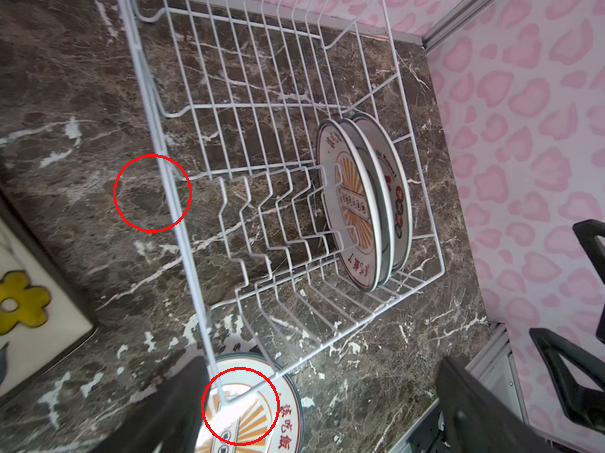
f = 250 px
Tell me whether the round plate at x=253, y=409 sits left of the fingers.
Yes.
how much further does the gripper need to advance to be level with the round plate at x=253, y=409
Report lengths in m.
0.125
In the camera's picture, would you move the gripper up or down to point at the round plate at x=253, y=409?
down
